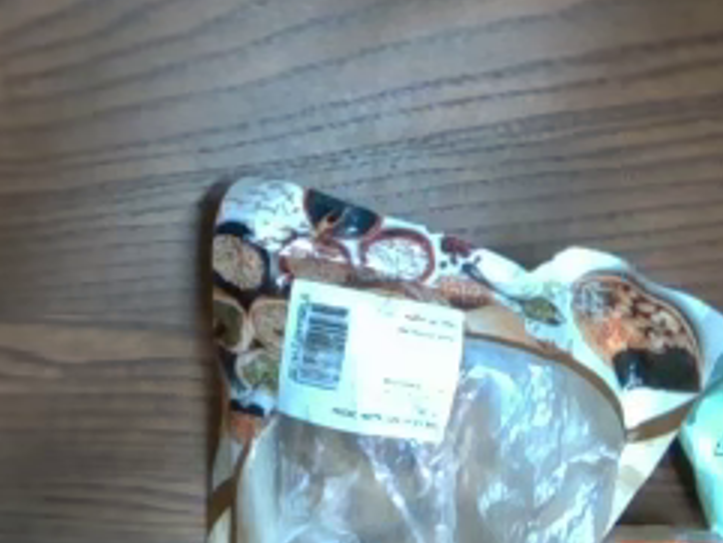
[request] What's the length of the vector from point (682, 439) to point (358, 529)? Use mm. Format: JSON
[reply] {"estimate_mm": 112}
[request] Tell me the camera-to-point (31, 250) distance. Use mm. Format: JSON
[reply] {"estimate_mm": 296}
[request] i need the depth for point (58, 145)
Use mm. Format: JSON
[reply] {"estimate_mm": 296}
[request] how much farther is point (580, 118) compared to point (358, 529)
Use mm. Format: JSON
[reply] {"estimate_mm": 45}
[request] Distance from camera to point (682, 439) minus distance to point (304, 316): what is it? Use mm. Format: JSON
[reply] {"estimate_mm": 55}
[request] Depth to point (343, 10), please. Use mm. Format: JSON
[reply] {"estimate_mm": 312}
